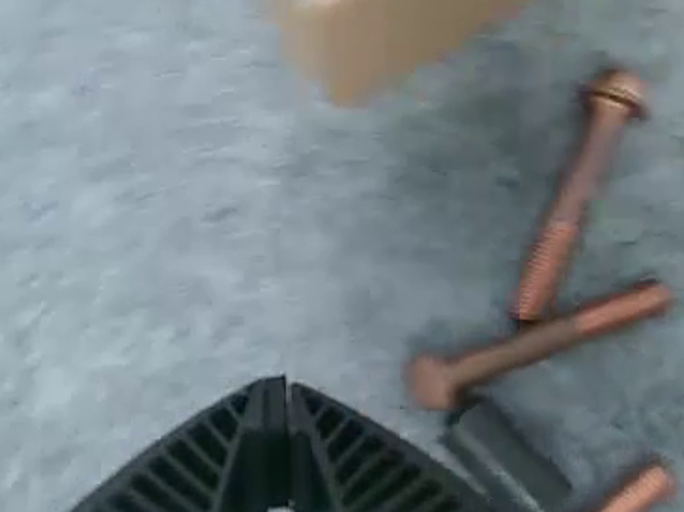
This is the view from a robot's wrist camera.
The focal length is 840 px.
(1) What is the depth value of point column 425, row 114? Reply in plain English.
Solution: The scene depth at point column 425, row 114 is 0.258 metres.
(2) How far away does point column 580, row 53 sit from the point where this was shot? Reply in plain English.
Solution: Point column 580, row 53 appears at a camera distance of 0.256 metres.
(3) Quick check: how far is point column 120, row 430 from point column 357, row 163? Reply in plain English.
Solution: The segment joining point column 120, row 430 and point column 357, row 163 has a length of 0.107 metres.
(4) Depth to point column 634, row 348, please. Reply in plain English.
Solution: Point column 634, row 348 sits 0.236 metres from the camera.
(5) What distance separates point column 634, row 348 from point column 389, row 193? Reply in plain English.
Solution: Between point column 634, row 348 and point column 389, row 193, the distance is 0.083 metres.
